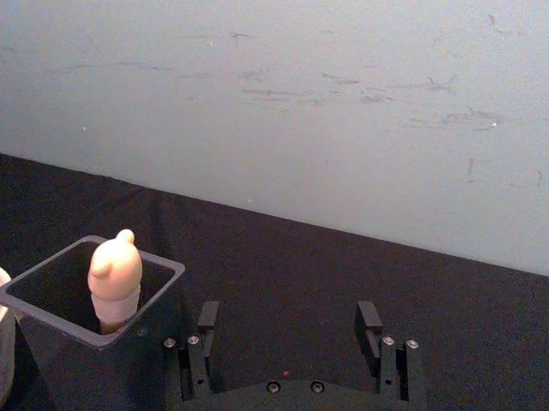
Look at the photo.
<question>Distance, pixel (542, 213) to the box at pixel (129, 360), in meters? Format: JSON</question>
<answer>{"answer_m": 0.402}</answer>
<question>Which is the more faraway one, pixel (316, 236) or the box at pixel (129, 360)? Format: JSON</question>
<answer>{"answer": "pixel (316, 236)"}</answer>
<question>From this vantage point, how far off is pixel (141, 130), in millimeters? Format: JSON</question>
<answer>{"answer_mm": 489}</answer>
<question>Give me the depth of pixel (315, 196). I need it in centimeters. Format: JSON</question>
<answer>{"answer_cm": 43.2}</answer>
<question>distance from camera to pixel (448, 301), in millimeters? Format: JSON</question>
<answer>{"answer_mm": 321}</answer>
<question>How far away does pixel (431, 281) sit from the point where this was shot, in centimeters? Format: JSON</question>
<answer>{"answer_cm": 34.4}</answer>
